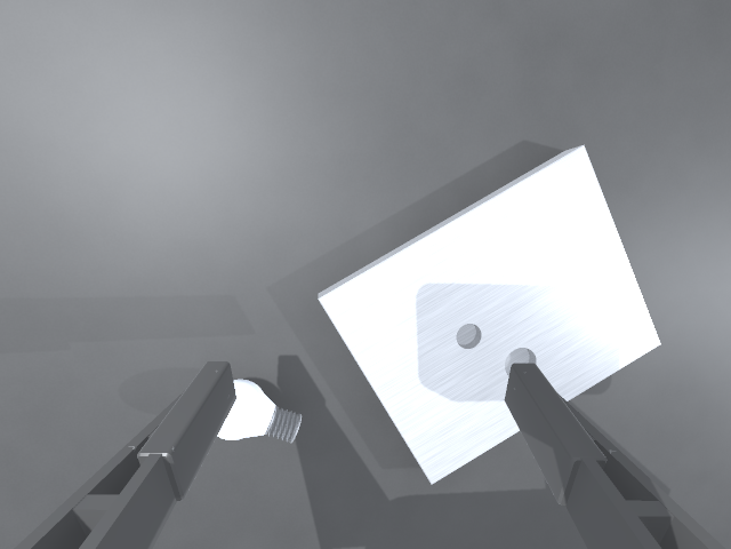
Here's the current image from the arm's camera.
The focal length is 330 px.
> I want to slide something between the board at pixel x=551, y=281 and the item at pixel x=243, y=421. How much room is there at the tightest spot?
Approximately 3 cm
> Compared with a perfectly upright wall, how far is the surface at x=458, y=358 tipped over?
Approximately 90°
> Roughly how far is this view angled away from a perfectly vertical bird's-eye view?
Approximately 11°
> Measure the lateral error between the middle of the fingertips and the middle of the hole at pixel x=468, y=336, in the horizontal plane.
Approximately 5 cm
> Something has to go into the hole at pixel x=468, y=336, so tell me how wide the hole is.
Approximately 1 cm
